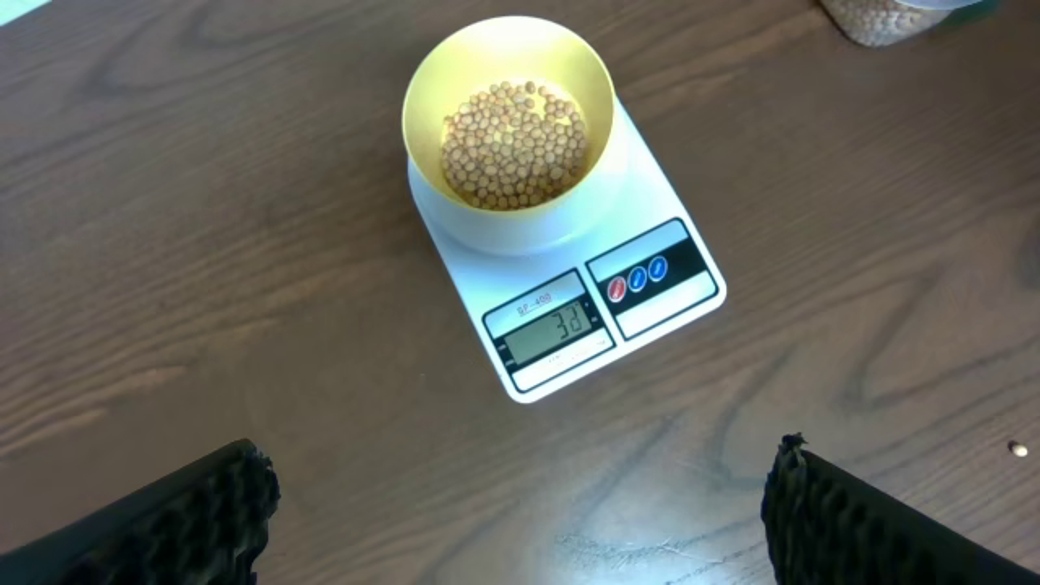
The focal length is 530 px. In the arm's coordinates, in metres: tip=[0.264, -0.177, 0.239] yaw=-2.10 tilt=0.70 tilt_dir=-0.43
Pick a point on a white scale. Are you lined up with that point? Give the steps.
White scale: pixel (569, 306)
Going straight down, the gripper lands at: (552, 437)
Offset right in the image: about 0.011 m
Offset up in the image: about 0.080 m
Image right, in the arm's axes = (cos(yaw), sin(yaw)) = (cos(-2.10), sin(-2.10)) = (-0.505, -0.863)
Image up, in the arm's axes = (-sin(yaw), cos(yaw)) = (0.863, -0.505)
Move = offset right * image right + offset up * image up = 0.011 * (-0.505, -0.863) + 0.080 * (0.863, -0.505) = (0.063, -0.050) m
New position = tip + move = (0.264, -0.177) + (0.063, -0.050) = (0.327, -0.227) m
Distance to move = sqrt(0.063^2 + (-0.050)^2) = 0.080 m
Lined up (within 0.02 m)? 0.080 >= 0.02, so no
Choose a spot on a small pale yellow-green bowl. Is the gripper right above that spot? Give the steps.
Small pale yellow-green bowl: pixel (514, 49)
Going straight down, the gripper lands at: (552, 437)
Offset right in the image: about -0.020 m
Offset up in the image: about 0.224 m
Image right, in the arm's axes = (cos(yaw), sin(yaw)) = (cos(-2.10), sin(-2.10)) = (-0.505, -0.863)
Image up, in the arm's axes = (-sin(yaw), cos(yaw)) = (0.863, -0.505)
Move = offset right * image right + offset up * image up = -0.020 * (-0.505, -0.863) + 0.224 * (0.863, -0.505) = (0.203, -0.096) m
New position = tip + move = (0.264, -0.177) + (0.203, -0.096) = (0.467, -0.273) m
Distance to move = sqrt(0.203^2 + (-0.096)^2) = 0.225 m
Lined up (within 0.02 m)? 0.225 >= 0.02, so no
